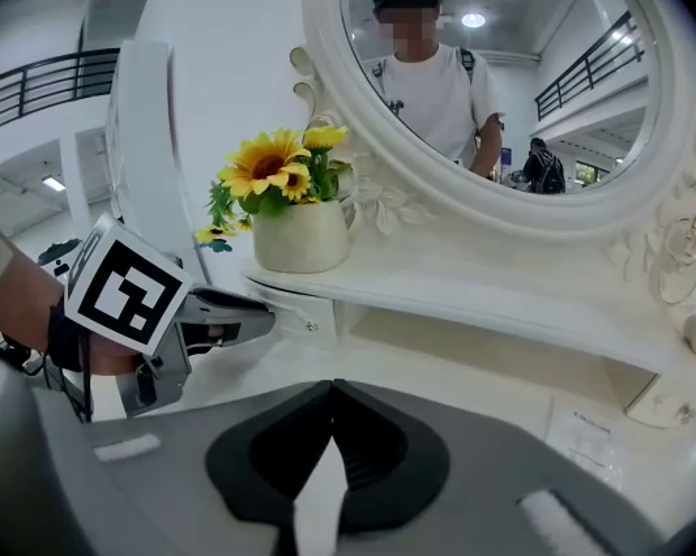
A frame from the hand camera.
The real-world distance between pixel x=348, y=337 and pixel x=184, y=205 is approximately 41.3 inches.
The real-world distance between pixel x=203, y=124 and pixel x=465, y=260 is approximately 34.9 inches.
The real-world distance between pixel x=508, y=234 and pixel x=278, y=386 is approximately 12.1 inches.
